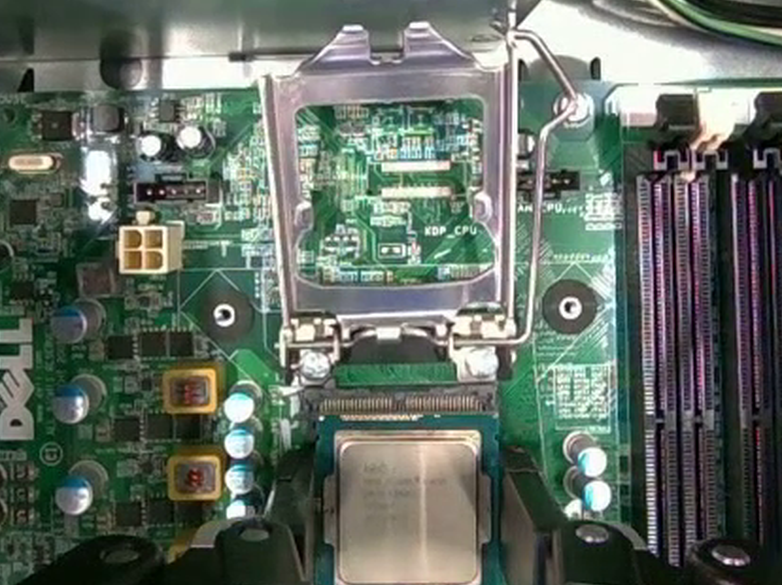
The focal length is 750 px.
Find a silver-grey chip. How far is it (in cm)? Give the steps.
Location: (410, 518)
Opposite edges: (331, 509), (486, 509)
Span in pixels = 486 − 331 = 155 px
True span ≈ 3.1 cm
Distance = focal length × true span ÷ span in pixels = 750 × 3.1 ÷ 155 = 15.0 cm
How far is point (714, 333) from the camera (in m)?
0.160
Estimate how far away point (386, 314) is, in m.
0.157
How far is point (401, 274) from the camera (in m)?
0.163
